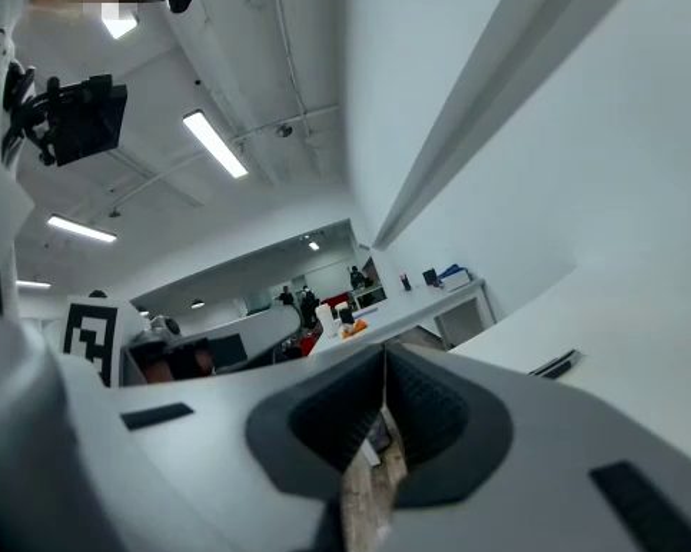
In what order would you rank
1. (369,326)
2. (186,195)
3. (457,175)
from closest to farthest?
(457,175) → (369,326) → (186,195)

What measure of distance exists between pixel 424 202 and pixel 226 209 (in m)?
3.67

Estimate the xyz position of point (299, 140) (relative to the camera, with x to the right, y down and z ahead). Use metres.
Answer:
(-0.735, -1.946, 2.794)

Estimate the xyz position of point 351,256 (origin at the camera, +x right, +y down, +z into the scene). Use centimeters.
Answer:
(11.5, -40.1, 453.5)

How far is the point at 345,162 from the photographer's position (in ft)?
9.78

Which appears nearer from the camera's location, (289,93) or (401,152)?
(401,152)

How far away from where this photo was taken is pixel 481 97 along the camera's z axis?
53.5 cm

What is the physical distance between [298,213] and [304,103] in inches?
73.81

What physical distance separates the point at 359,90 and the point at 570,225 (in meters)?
1.65

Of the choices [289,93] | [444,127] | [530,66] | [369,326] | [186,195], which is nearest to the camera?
[530,66]

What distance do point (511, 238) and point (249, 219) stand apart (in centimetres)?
389.8

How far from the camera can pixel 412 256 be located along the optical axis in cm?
211.0

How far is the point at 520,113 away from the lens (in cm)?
43.0

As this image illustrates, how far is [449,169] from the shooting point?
0.95 meters

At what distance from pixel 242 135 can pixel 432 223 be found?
245.6cm

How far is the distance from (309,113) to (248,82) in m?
0.78

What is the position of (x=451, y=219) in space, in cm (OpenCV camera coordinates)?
(62.3, -32.4, 114.2)

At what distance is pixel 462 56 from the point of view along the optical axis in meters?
0.37

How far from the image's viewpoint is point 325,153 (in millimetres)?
3098

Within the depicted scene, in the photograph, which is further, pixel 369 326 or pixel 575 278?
pixel 369 326

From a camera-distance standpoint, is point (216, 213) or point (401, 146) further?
point (216, 213)

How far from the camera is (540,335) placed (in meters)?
0.33

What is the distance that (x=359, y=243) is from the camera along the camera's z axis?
3.59m
